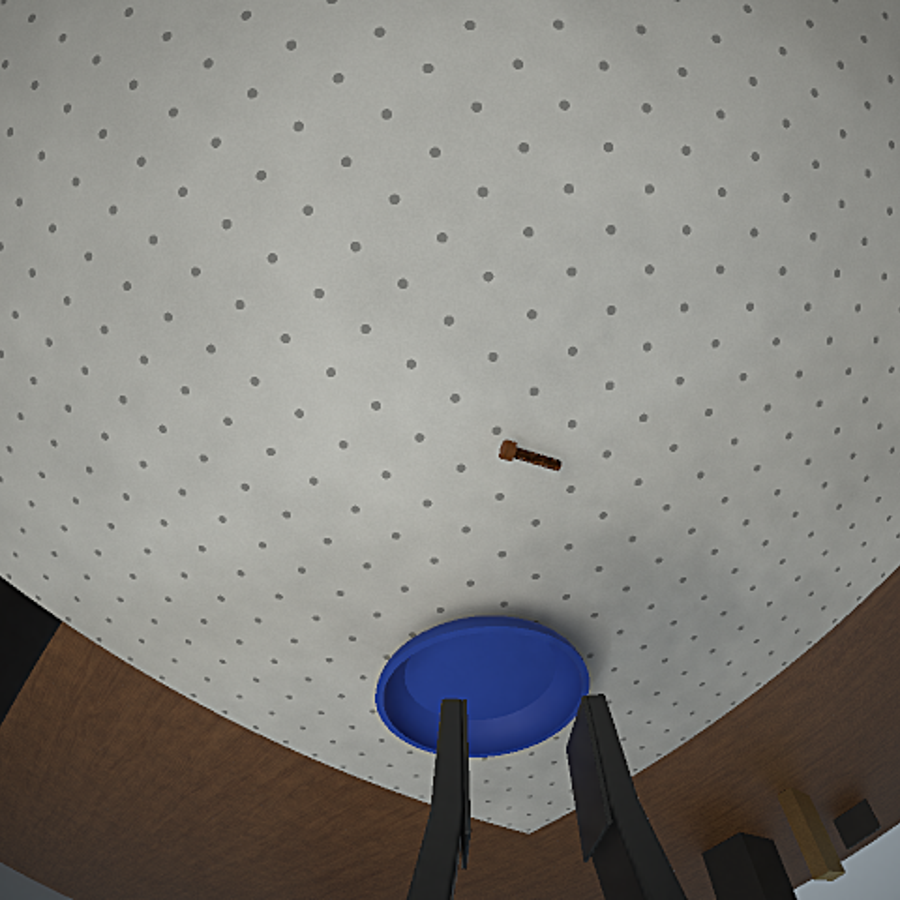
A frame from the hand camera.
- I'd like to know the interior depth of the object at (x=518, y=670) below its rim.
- 14 millimeters
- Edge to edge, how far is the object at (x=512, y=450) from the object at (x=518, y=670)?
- 60 millimeters
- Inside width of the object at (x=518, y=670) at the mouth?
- 83 millimeters
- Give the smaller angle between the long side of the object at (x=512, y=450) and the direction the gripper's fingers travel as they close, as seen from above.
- 18°
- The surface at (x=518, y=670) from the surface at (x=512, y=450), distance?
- 107 millimeters
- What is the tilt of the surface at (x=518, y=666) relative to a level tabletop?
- 0°
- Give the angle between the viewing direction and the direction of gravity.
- 27°
